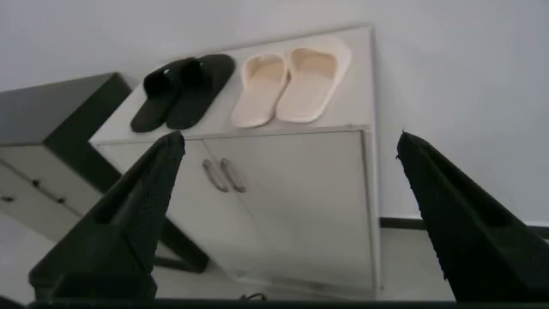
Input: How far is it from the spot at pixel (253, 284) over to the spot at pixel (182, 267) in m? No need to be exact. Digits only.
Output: 0.29
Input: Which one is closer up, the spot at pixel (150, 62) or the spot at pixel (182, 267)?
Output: spot at pixel (150, 62)
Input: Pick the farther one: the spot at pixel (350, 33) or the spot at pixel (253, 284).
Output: spot at pixel (253, 284)
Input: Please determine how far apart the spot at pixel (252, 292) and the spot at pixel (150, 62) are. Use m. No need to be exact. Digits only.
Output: 0.79
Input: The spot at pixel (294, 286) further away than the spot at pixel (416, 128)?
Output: Yes
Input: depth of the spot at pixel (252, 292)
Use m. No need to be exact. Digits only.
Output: 0.96
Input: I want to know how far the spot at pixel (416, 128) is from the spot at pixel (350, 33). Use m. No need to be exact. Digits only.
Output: 0.35
